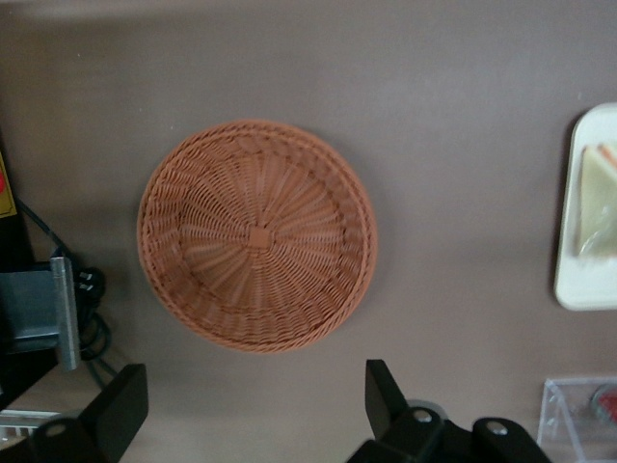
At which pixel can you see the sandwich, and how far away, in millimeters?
[597,207], 482 millimeters

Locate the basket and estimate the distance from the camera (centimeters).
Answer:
[256,234], 49.8 centimeters

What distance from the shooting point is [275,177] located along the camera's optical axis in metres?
0.476

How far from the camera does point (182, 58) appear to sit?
0.456 meters

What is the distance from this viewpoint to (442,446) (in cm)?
9.8

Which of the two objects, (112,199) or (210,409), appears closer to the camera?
(112,199)

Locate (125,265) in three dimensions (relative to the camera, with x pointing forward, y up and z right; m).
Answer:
(0.525, -0.041, -0.261)

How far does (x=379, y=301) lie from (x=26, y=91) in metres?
0.536

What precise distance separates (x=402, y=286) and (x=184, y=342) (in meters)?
0.329

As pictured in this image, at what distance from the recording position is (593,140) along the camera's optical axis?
0.463 metres

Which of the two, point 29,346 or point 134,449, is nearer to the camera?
point 29,346

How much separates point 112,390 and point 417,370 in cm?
51.3

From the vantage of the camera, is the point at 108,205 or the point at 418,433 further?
the point at 108,205

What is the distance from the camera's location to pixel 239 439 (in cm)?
59.6

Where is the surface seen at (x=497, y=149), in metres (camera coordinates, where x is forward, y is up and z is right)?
(0.473, 0.111, 0.237)

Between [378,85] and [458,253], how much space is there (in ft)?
0.804

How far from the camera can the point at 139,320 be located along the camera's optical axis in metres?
0.546

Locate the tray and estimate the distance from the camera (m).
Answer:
(570,280), 0.510 m

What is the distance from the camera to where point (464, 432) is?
0.105 metres

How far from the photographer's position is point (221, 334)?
0.500m
